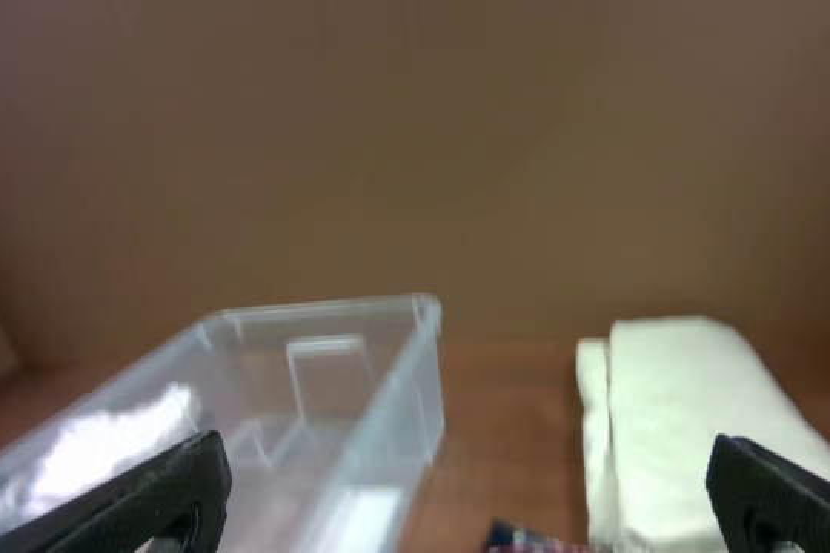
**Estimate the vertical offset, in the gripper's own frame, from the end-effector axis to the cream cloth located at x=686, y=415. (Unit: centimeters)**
You'd move 20.8 cm down.

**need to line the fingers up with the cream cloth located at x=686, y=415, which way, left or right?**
Should be right.

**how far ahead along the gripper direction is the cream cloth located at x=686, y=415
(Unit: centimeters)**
25.8 cm in the pointing direction.

